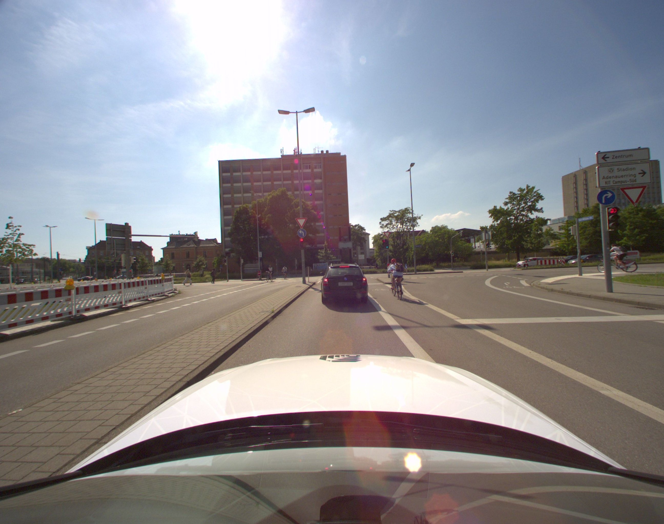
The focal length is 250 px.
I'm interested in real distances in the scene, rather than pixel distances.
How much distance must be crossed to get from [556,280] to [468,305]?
10.1m

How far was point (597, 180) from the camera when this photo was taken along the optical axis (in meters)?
9.21

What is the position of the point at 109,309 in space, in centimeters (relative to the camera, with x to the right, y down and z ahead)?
(-903, 193, 988)

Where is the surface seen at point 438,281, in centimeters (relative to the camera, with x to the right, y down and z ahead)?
(705, 141, 1719)

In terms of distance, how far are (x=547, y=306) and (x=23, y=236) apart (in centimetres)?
3127

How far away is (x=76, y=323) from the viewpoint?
800cm

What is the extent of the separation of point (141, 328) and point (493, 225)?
5773 cm

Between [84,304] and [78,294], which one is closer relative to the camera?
[78,294]

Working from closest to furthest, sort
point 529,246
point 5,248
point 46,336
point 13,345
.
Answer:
point 13,345 < point 46,336 < point 5,248 < point 529,246

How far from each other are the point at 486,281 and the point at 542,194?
147ft

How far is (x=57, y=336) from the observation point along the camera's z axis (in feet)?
20.4

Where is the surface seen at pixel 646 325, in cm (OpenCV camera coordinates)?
(674, 139, 540)

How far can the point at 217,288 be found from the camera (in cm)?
1987

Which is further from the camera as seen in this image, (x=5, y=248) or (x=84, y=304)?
(x=5, y=248)

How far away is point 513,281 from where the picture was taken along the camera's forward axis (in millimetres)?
15171

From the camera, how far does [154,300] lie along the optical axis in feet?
41.5

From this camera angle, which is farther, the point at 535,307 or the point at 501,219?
the point at 501,219

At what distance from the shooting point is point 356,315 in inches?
276

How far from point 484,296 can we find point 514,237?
4419 cm

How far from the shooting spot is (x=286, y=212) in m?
55.7

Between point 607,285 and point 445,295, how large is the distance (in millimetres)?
7013

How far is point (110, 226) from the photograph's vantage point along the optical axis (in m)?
21.8

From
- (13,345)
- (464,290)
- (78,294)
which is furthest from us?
(464,290)
